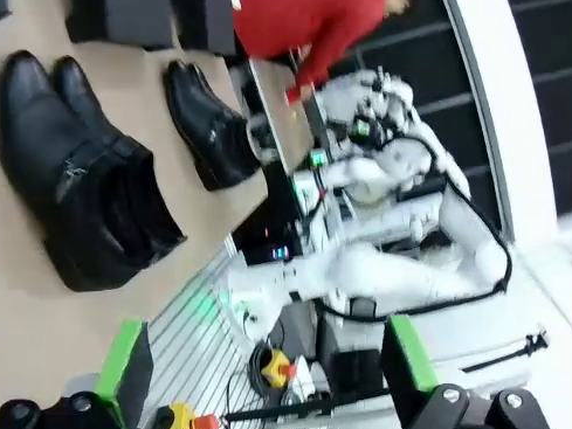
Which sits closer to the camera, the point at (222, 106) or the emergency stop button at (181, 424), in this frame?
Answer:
emergency stop button at (181, 424)
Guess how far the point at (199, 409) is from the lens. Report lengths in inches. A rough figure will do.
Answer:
32
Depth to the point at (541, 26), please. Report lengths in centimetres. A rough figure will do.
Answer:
351
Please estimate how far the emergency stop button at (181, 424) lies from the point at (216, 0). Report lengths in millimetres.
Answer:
915
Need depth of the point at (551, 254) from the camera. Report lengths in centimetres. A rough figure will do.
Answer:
382
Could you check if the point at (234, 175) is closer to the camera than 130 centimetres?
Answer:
yes
